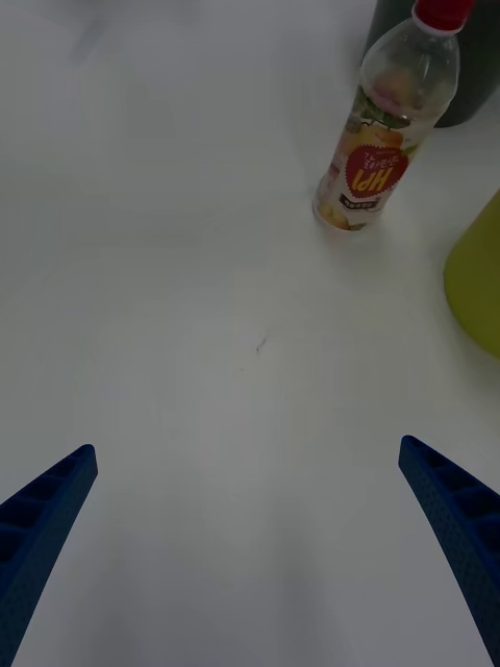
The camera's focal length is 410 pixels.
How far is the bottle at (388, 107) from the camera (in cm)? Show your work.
Actual size ≈ 5.9 cm
Edge pixels: (355, 96), (433, 124)
Size in pixels = √((433 - 355)² + (124 - 96)²) = 83 px
Depth = focal length × actual size / size in pixels = 410 × 5.9 / 83 = 29.1 cm
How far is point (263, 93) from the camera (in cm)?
46.1
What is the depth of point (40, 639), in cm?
25.6
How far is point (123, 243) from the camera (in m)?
0.366
